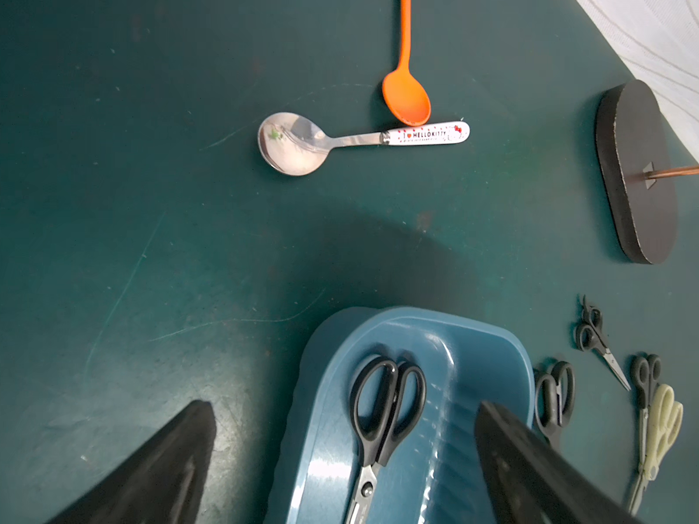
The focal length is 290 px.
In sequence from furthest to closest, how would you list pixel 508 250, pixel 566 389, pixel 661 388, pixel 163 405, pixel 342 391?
pixel 661 388 → pixel 566 389 → pixel 508 250 → pixel 342 391 → pixel 163 405

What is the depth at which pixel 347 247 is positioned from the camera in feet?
0.694

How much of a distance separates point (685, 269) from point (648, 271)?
0.393 feet

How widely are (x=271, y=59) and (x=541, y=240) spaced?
293 millimetres

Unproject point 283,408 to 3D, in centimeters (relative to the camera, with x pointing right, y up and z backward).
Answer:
(-4.4, -9.1, -19.7)

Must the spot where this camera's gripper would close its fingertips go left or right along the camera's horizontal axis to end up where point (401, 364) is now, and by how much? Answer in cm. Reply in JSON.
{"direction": "right", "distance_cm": 4.0}

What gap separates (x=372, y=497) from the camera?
0.217 meters

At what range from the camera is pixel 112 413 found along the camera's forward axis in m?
0.157

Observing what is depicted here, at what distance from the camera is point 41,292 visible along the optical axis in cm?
14.2

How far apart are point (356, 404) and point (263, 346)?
2.96 inches

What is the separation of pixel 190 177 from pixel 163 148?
0.019m

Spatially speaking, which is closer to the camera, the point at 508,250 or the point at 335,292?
the point at 335,292

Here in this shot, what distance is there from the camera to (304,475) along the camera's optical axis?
134 millimetres

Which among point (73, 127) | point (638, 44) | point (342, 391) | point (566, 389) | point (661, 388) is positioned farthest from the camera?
point (661, 388)

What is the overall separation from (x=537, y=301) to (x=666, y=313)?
0.975ft

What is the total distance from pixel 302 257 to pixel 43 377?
5.58 inches

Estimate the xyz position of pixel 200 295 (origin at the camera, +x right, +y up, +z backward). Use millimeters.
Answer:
(-88, -18, -172)

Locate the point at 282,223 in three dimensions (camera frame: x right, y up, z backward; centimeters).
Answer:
(-4.4, 2.4, -19.1)

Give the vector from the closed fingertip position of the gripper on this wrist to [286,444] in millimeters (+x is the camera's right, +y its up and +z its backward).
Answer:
(-36, -52, -78)

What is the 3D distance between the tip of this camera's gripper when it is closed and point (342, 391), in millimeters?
118

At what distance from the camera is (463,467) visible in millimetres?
232

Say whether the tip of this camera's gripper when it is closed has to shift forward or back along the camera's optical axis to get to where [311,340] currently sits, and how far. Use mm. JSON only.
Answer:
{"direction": "forward", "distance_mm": 94}

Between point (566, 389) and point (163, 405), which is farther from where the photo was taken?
point (566, 389)

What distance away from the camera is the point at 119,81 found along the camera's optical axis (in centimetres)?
15.2

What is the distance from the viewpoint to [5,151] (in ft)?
0.441

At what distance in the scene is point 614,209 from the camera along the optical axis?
0.354 metres
